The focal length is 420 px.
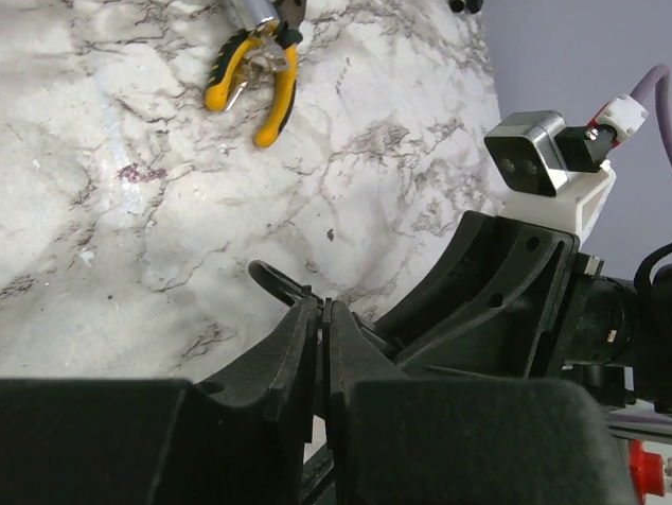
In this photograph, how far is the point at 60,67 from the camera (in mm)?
192

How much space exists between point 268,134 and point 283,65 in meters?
0.046

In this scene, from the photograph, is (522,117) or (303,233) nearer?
(522,117)

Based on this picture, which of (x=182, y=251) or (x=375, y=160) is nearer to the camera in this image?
(x=182, y=251)

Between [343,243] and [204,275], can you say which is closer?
[204,275]

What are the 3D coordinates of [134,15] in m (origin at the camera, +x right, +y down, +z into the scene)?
(-0.107, -0.125, 0.220)

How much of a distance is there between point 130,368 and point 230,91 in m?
0.169

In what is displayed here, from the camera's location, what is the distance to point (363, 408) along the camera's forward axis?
39mm

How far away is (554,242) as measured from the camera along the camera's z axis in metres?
0.189

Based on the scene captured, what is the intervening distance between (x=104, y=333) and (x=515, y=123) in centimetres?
23.5

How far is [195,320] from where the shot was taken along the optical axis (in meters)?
0.231

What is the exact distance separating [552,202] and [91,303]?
236mm

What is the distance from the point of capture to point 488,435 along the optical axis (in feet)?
0.102

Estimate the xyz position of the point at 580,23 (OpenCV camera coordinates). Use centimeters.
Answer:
(33.9, -31.6, 56.9)

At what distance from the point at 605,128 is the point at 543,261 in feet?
0.241

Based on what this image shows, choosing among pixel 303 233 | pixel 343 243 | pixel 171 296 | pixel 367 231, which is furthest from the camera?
pixel 367 231

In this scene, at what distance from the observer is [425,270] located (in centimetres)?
42.7

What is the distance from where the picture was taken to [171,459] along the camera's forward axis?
1.56 inches

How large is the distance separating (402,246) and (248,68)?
0.210 meters

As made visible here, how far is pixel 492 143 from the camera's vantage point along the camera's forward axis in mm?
234

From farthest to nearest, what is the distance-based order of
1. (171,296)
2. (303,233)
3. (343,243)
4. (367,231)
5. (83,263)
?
(367,231), (343,243), (303,233), (171,296), (83,263)

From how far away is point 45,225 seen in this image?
0.596 ft

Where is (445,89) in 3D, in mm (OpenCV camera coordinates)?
(133, -197, 501)
